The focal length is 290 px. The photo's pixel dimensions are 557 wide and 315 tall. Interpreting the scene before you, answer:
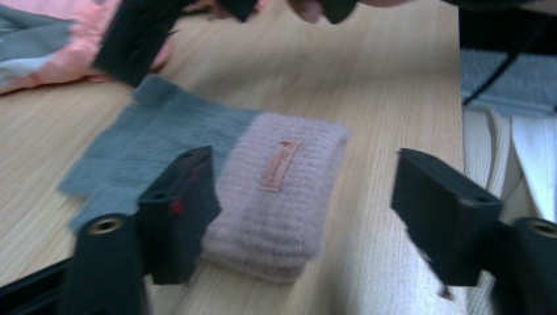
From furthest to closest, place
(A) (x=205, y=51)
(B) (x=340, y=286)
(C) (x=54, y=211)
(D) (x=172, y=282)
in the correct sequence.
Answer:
(A) (x=205, y=51)
(C) (x=54, y=211)
(B) (x=340, y=286)
(D) (x=172, y=282)

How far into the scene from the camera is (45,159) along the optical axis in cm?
19.5

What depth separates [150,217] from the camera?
2.68 inches

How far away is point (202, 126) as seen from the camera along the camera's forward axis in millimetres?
186

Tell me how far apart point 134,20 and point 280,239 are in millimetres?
122

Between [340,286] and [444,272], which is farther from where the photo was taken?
[340,286]

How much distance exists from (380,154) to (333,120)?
4.1cm

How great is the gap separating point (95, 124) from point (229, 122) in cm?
11.1

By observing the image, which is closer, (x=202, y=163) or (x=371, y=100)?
(x=202, y=163)

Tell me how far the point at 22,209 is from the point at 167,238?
0.162 m

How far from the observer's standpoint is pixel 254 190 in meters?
0.145

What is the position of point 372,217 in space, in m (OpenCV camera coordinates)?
(0.050, 0.031, 0.150)

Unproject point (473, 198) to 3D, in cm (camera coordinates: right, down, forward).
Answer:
(4.7, 1.0, 6.9)

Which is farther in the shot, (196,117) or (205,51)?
(205,51)

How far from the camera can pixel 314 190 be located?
14.2cm

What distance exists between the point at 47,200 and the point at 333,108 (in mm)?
194

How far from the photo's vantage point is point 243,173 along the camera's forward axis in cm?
15.2

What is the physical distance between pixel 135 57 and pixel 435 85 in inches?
8.01

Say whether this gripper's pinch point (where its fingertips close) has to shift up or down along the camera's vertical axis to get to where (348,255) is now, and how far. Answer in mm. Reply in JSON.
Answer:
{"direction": "down", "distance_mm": 40}

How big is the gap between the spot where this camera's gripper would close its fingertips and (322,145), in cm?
5.0

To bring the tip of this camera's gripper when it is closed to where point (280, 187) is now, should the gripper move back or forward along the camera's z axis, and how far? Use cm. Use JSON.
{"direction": "forward", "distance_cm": 3.0}

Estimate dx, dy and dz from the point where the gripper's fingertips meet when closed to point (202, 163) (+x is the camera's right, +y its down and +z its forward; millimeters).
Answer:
(-33, -6, -25)

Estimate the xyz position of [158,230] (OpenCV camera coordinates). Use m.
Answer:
(-0.029, 0.018, 0.069)

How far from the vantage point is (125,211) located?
0.143 m

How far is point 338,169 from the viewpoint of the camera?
169 mm

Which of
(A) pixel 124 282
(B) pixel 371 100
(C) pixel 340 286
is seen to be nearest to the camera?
(A) pixel 124 282

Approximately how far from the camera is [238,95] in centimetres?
22.4
